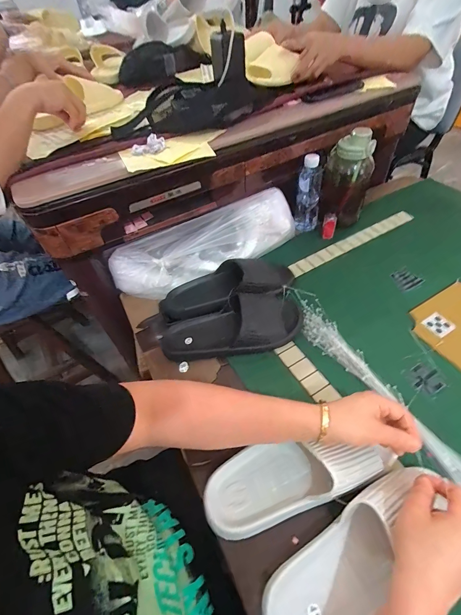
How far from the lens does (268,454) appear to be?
424mm

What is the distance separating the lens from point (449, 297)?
0.615m

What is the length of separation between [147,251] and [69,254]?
0.150 metres

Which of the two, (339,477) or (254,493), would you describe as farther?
(254,493)

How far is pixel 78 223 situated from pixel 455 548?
0.633 m

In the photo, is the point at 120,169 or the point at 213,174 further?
the point at 213,174

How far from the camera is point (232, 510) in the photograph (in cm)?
38.4

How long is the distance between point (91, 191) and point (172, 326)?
0.905 feet

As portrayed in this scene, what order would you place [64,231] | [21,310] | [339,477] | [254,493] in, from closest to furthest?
[339,477], [254,493], [64,231], [21,310]

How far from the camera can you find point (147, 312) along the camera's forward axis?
0.641 meters

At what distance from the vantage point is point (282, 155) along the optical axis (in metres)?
0.657

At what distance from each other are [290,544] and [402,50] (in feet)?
3.804

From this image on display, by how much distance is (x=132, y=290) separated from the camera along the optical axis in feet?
2.217

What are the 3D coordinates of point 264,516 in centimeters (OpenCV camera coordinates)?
(4.2, 25.7, 37.4)

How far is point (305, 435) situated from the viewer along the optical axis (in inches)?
14.41

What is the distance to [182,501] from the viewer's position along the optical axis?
520mm

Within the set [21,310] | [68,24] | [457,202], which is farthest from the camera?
[68,24]

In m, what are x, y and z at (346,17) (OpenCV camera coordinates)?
(0.438, -1.097, 1.104)

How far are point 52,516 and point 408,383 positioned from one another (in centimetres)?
50.9

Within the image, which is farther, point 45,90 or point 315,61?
point 315,61

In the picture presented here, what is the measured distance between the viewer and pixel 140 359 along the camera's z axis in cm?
58.0

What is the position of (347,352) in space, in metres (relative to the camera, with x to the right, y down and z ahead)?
(0.206, 0.078, 0.529)

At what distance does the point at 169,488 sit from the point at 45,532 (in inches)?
12.61
